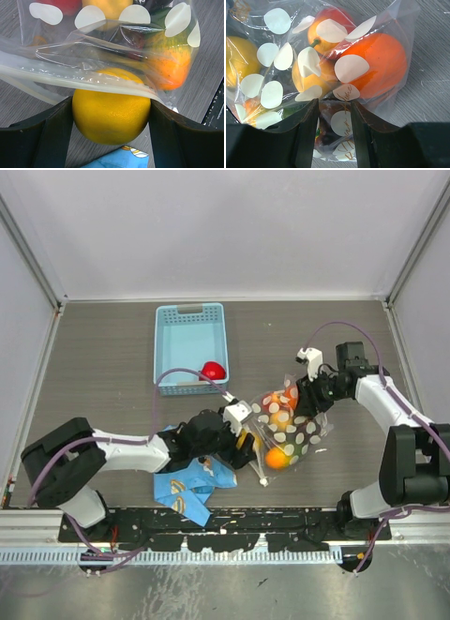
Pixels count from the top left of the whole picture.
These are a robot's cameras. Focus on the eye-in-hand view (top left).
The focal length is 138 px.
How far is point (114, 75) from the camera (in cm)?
11.7
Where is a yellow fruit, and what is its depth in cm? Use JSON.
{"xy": [111, 118], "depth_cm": 10.7}
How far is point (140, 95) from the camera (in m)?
0.12
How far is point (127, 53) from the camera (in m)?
0.15
